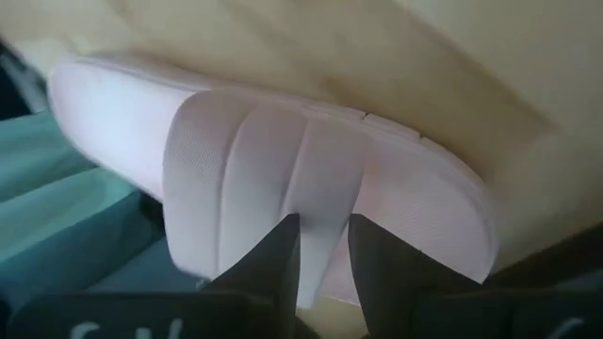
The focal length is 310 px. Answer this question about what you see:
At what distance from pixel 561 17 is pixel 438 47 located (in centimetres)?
3.4

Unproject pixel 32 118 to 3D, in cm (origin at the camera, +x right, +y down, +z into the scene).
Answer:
(-164.9, -33.0, 186.1)

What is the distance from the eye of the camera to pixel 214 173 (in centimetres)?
12.4

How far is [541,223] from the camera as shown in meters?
0.12

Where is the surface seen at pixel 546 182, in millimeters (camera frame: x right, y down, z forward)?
(91, 4, 110)

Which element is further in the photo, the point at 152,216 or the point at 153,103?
the point at 152,216

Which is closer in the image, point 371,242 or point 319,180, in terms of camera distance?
point 371,242

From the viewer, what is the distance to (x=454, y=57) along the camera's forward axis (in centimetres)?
10.8

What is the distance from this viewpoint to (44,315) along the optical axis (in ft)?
0.11

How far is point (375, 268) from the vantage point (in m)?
0.08

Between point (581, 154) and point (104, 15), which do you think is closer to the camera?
point (581, 154)

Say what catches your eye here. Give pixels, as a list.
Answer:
- wide band (274, 189)

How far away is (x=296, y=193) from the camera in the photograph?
0.372 feet

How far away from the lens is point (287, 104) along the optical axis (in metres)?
0.13

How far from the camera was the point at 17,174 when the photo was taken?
159.5cm

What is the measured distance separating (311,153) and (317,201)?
0.02 metres

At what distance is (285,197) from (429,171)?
2.14 inches

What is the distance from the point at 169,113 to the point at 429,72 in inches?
4.92
